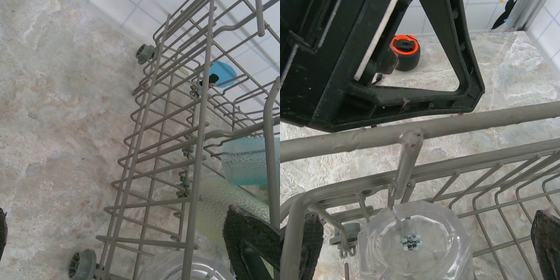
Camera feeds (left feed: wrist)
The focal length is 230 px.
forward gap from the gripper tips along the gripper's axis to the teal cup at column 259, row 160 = 0.200 m
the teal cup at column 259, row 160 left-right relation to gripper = right
